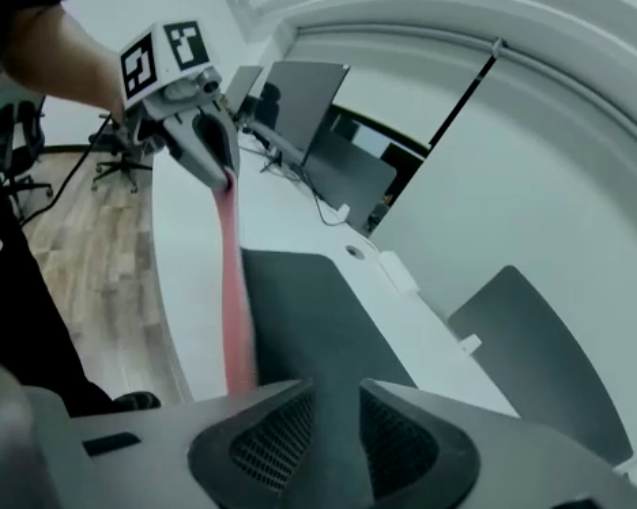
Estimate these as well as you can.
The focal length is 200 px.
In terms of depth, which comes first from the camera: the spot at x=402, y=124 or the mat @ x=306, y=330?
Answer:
Of the spot at x=402, y=124 and the mat @ x=306, y=330, nearest the camera position is the mat @ x=306, y=330.
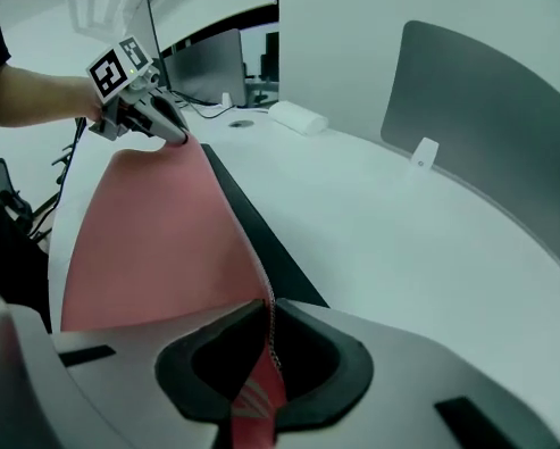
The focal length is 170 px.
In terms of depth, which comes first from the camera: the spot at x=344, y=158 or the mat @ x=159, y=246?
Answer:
Of the spot at x=344, y=158 and the mat @ x=159, y=246, nearest the camera position is the mat @ x=159, y=246.
